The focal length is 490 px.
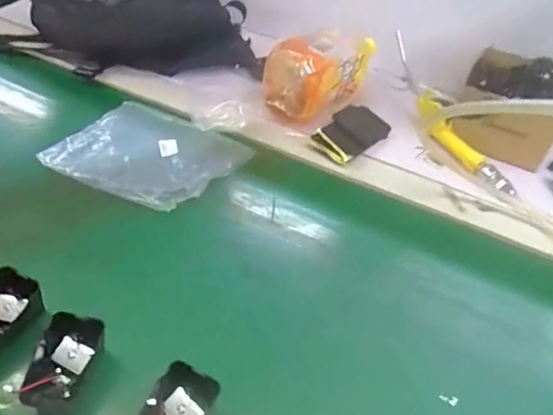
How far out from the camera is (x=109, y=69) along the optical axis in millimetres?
721

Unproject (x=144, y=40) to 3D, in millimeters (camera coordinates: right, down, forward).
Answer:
(-207, -262, 775)

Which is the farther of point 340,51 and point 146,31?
point 146,31

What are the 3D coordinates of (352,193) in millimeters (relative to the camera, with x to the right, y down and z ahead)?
(82, -15, 531)

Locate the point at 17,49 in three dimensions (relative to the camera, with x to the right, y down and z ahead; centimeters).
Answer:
(-38.4, -23.4, 73.0)

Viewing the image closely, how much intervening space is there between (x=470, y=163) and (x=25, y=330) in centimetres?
51.9

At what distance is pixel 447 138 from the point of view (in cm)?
63.1

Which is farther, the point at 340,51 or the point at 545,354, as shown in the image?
the point at 340,51

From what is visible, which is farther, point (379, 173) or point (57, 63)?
point (57, 63)

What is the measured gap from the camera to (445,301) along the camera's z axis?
1.592ft

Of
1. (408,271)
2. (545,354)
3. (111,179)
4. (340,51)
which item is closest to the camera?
(545,354)

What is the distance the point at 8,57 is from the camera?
0.747 metres

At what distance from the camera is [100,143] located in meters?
0.590

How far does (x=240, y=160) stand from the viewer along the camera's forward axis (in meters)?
0.595

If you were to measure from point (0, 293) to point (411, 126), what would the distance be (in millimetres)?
503

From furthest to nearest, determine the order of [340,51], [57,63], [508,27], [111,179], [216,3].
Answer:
[508,27] > [216,3] > [57,63] > [340,51] > [111,179]

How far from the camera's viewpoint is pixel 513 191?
1.888 feet

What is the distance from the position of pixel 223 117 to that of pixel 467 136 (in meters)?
0.313

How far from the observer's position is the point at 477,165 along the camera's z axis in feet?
2.009

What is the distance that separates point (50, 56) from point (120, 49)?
0.099m

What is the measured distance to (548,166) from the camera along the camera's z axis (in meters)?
0.641

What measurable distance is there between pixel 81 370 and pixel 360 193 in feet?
1.039

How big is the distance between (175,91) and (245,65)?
11.9 cm
